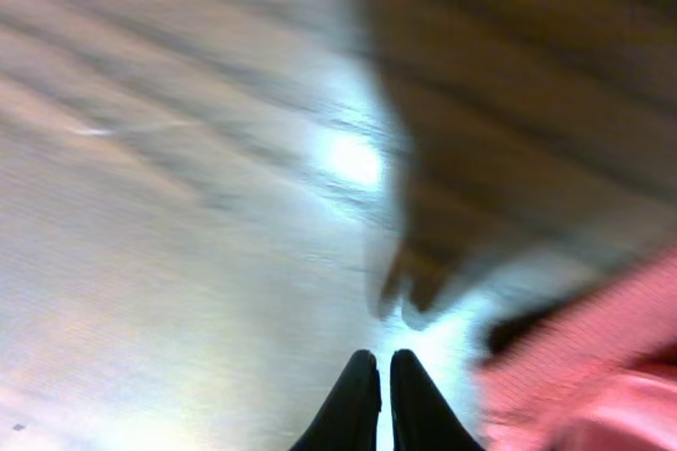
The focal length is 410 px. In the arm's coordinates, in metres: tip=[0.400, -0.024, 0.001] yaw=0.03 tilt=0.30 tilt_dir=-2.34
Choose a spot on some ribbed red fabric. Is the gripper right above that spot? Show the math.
Ribbed red fabric: pixel (574, 396)
Where the gripper would land: (389, 332)
Offset right in the picture ≈ 0.048 m
Offset up in the picture ≈ -0.008 m
Picture right, in the arm's axes = (cos(yaw), sin(yaw)) = (cos(0.03), sin(0.03)) = (1.000, 0.030)
Picture up, in the arm's axes = (-sin(yaw), cos(yaw)) = (-0.030, 1.000)
Move = offset right * picture right + offset up * picture up = 0.048 * (1.000, 0.030) + (-0.008) * (-0.030, 1.000) = (0.048, -0.007) m
Goal = tip + move = (0.400, -0.024) + (0.048, -0.007) = (0.448, -0.031) m
Distance to move = sqrt(0.048^2 + (-0.007)^2) = 0.049 m
Lined up (within 0.02 m)? 0.049 >= 0.02, so no
